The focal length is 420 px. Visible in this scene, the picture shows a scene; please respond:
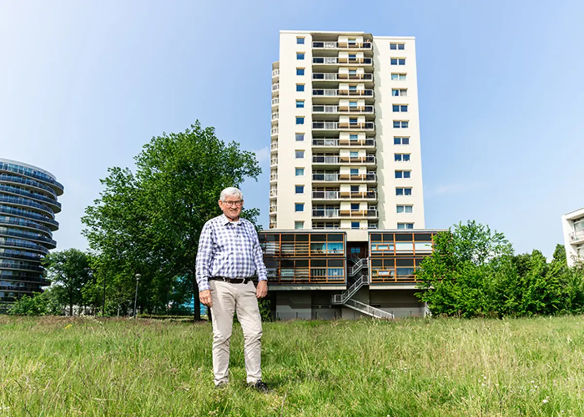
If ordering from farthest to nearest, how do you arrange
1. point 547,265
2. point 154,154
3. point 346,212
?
1. point 346,212
2. point 154,154
3. point 547,265

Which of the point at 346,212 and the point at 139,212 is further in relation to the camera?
the point at 346,212

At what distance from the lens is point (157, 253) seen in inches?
1156

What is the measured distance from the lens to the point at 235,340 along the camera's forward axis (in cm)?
789

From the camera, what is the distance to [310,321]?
63.0ft

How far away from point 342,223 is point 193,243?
2526cm

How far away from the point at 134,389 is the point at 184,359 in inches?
88.2

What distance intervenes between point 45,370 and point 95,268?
27404mm

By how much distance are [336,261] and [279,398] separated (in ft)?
120

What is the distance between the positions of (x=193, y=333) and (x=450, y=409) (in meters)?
6.69

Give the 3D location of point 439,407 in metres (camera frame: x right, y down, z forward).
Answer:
(1.07, 1.45, 3.07)

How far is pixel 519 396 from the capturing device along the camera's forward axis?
10.1 feet

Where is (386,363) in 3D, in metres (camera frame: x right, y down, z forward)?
(1.12, 1.83, 5.00)

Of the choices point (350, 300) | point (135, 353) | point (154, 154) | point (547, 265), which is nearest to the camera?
point (135, 353)

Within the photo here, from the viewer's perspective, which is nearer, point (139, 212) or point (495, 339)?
point (495, 339)

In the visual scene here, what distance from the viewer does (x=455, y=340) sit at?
561 cm

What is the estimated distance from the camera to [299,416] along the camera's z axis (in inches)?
126

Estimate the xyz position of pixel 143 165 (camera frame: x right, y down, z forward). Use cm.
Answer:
(-1099, -318, 3133)

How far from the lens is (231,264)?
15.7ft

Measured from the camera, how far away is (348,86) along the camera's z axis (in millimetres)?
56031

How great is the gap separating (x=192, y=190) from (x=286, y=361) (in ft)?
80.6

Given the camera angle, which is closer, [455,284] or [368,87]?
[455,284]

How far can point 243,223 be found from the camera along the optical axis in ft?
16.9
